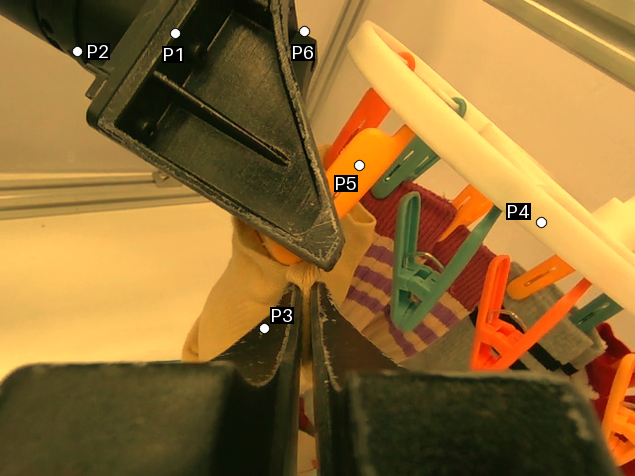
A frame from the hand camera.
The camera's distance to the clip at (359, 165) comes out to 153mm.
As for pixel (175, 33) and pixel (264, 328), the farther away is pixel (175, 33).
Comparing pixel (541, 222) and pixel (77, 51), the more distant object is pixel (77, 51).
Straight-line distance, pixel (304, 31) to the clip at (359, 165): 662mm.
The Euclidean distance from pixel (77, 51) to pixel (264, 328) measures 147mm.
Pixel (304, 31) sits 710mm from the camera.
